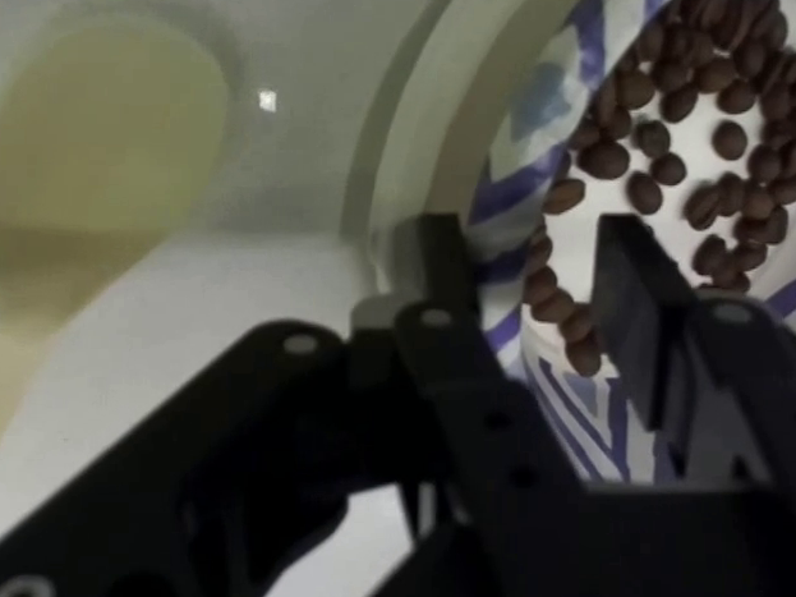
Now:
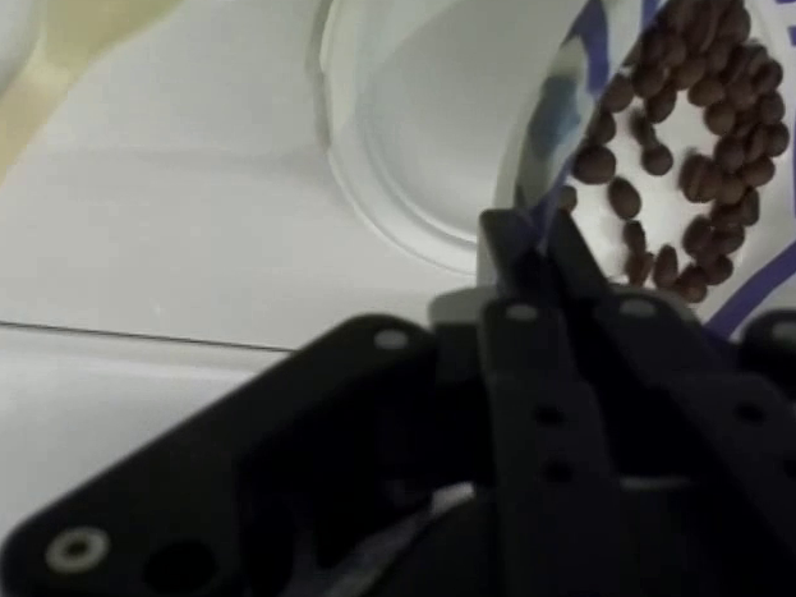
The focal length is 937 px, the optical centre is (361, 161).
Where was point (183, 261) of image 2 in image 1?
hidden
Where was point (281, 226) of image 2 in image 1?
hidden
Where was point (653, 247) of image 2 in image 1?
out of view
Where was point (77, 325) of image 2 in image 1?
out of view
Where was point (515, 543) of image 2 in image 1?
on the gripper
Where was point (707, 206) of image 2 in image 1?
moved
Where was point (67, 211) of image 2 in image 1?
hidden
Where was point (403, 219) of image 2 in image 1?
hidden
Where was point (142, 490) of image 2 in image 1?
on the gripper
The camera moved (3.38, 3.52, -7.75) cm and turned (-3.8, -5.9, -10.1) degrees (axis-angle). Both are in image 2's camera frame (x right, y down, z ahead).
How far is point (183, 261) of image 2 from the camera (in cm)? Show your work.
Match in image 1: hidden, so can't triangulate
Depth by eye ~ 28.6 cm
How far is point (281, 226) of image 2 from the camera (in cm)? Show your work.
Match in image 1: hidden, so can't triangulate
Depth by eye ~ 29.0 cm
